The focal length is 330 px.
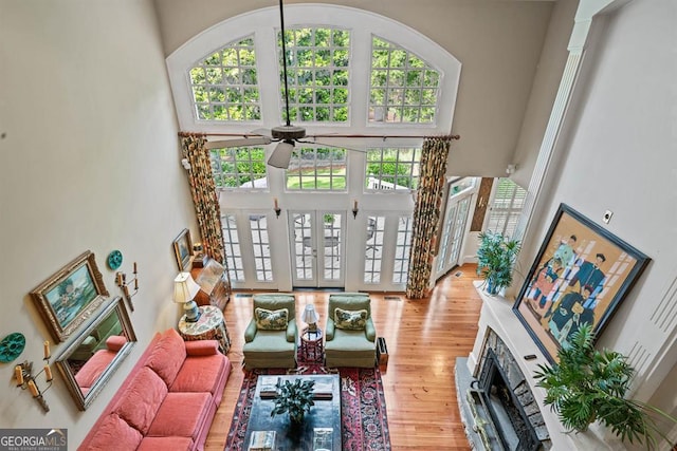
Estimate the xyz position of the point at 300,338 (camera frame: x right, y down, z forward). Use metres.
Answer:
(-0.60, 1.80, 5.32)

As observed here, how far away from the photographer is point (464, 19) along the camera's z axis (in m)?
4.71

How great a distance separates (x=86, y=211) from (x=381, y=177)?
429 cm

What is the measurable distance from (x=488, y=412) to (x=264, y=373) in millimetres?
3183

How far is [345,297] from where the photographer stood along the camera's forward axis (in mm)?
5508

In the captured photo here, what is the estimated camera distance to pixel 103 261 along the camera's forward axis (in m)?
3.72

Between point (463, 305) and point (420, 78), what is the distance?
4.28 meters

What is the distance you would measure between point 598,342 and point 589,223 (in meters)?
1.13

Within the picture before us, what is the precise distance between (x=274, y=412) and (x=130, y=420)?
1572mm

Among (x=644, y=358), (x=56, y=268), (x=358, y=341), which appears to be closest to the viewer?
(x=644, y=358)

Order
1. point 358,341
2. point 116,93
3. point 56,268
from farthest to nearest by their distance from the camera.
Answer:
1. point 358,341
2. point 116,93
3. point 56,268

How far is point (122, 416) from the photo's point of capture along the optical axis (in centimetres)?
370

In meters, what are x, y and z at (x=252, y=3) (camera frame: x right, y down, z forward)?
(-1.22, -3.14, 4.72)

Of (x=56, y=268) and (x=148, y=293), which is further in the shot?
(x=148, y=293)

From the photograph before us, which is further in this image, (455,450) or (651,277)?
(455,450)

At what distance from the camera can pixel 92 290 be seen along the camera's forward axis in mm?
3545

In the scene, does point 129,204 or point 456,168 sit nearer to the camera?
point 129,204

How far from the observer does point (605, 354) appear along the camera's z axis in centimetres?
273

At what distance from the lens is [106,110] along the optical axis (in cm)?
376

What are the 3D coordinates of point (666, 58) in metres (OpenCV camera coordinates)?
(2.59, -1.32, 2.64)

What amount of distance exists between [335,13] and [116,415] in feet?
18.9

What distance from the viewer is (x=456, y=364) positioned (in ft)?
16.9

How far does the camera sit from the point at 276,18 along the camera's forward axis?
15.7 feet
